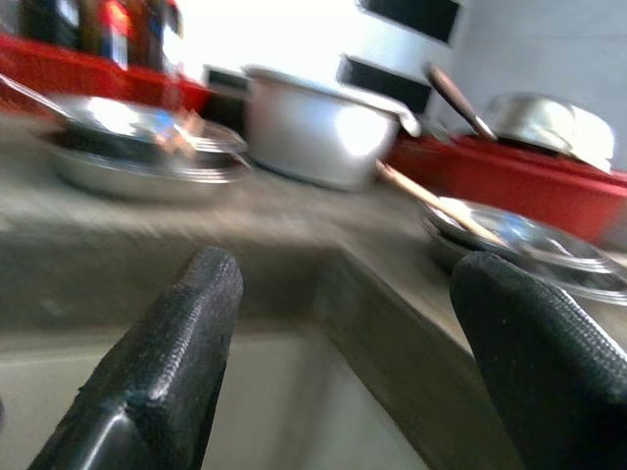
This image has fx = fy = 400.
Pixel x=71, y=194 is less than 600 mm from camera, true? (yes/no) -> Yes.
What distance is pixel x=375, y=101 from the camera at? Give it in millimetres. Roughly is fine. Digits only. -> 468
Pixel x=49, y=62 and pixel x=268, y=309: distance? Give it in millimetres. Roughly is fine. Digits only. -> 412
